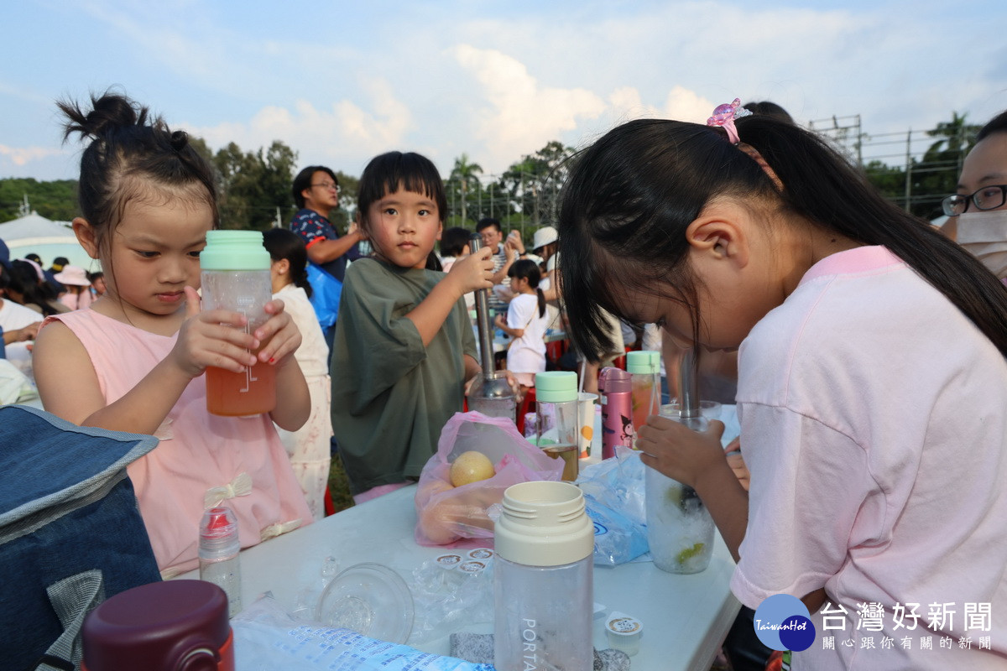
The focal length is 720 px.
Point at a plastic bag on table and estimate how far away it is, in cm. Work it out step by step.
Location: (482, 495)
Endpoints: (414, 536), (519, 434)
Size in the image = sqrt((519 - 414)^2 + (536 - 434)^2) = 146 px
True size ≈ 17.4 cm
Depth = focal length * true size / size in the image = 720 * 17.4 / 146 = 85.8 cm
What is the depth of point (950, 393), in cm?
57.5
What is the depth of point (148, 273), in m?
0.884
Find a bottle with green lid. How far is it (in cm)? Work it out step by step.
Location: (243, 297)
Endpoints: (233, 231), (243, 415)
Size in the image = sqrt((243 - 233)^2 + (415 - 231)^2) = 184 px
True size ≈ 19.1 cm
Depth = focal length * true size / size in the image = 720 * 19.1 / 184 = 74.7 cm
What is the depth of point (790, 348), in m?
0.567
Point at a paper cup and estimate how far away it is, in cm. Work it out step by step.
Location: (585, 422)
Endpoints: (584, 458), (586, 392)
Size in the image = sqrt((586 - 584)^2 + (458 - 392)^2) = 66 px
True size ≈ 10.8 cm
Depth = focal length * true size / size in the image = 720 * 10.8 / 66 = 117.8 cm
